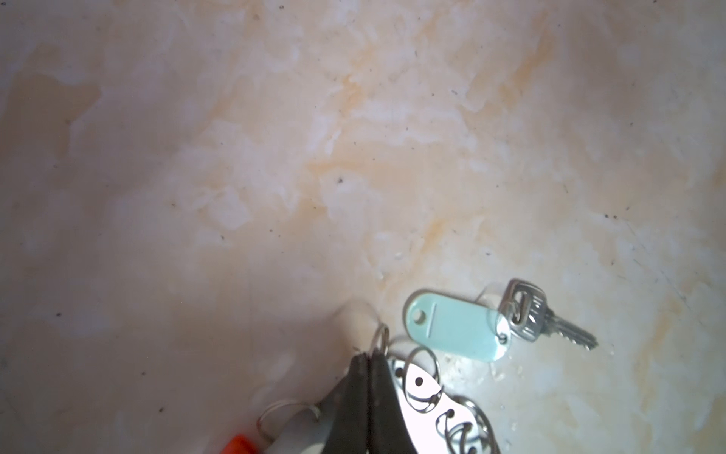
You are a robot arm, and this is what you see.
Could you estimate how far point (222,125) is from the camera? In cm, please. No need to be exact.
11 centimetres
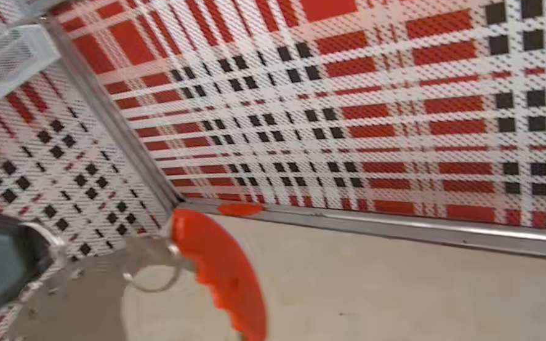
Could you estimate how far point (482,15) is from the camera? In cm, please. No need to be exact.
42 centimetres
